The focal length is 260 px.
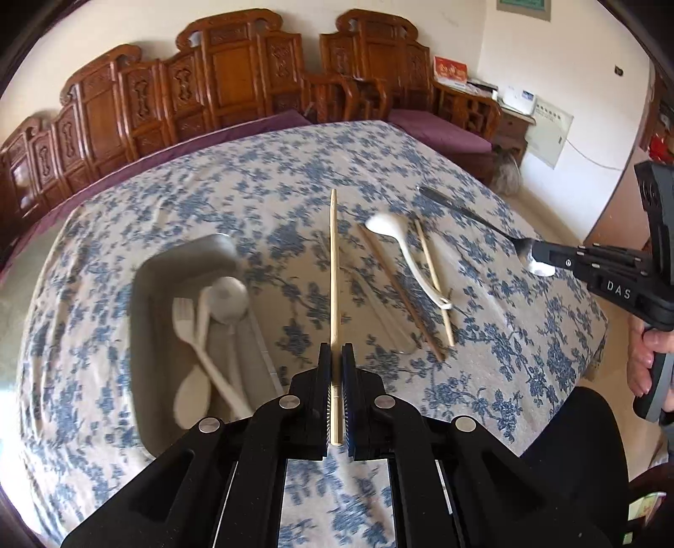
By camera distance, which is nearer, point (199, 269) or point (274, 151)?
point (199, 269)

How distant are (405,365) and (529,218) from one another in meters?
1.689

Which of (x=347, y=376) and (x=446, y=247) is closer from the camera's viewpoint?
(x=347, y=376)

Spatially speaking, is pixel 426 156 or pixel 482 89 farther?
pixel 482 89

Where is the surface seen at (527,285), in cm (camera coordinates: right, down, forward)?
(26.6, -0.2, 29.1)

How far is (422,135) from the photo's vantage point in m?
0.851

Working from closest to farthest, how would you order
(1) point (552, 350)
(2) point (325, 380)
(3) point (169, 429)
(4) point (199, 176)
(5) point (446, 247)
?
1. (2) point (325, 380)
2. (3) point (169, 429)
3. (1) point (552, 350)
4. (5) point (446, 247)
5. (4) point (199, 176)

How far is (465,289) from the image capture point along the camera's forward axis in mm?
284

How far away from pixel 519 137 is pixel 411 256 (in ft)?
5.471

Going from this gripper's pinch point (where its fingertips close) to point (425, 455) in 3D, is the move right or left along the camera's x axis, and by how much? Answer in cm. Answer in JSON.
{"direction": "right", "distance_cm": 2.3}

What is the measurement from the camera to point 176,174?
462 mm

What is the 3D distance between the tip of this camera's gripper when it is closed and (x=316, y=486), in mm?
126

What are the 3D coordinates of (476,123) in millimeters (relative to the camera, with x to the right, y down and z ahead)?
(744, -872, 1031)

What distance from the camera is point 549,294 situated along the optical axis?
0.927 feet

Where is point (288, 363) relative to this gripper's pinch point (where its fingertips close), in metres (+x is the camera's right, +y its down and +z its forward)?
(-0.043, 0.035, 0.095)

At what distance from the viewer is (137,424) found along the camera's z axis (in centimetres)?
12.8

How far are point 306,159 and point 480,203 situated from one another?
0.349 metres

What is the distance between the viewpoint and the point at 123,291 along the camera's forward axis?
0.265 meters

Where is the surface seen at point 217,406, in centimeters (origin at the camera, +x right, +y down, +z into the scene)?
(-10.5, 10.5, 19.3)

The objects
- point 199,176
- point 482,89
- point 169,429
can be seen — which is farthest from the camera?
point 482,89

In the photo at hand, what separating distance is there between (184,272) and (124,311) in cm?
10.5

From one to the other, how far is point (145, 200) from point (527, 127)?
199.8 cm

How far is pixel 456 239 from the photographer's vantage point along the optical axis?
0.340 meters

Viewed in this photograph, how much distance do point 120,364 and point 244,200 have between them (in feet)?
0.994

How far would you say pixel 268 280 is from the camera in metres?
0.283

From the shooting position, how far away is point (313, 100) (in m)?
0.941

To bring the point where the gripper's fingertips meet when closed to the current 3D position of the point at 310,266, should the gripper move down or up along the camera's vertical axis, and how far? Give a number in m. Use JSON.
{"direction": "up", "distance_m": 0.059}
